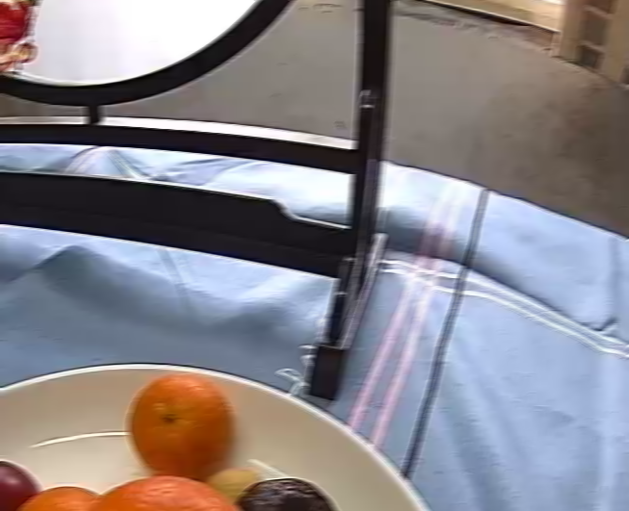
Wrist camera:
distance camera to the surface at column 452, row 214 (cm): 48.6
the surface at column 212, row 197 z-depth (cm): 36.0
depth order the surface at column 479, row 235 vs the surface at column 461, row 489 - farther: surface at column 479, row 235
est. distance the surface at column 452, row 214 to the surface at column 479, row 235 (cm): 3.2
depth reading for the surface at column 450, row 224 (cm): 46.4
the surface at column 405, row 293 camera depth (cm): 39.8
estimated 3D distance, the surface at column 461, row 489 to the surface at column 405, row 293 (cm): 16.0
